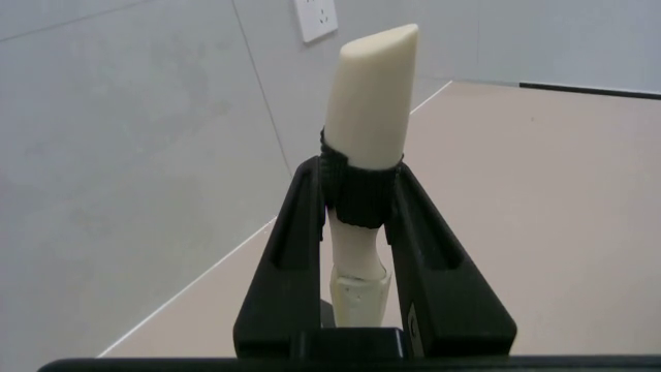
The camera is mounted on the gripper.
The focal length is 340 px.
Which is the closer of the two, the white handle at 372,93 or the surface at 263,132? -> The white handle at 372,93 is in front.
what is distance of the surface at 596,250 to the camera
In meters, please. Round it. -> That's 0.40m.
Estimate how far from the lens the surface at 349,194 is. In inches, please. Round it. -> Depth: 4in.
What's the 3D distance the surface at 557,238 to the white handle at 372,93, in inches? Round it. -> I'd say 17in.
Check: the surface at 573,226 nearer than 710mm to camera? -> Yes
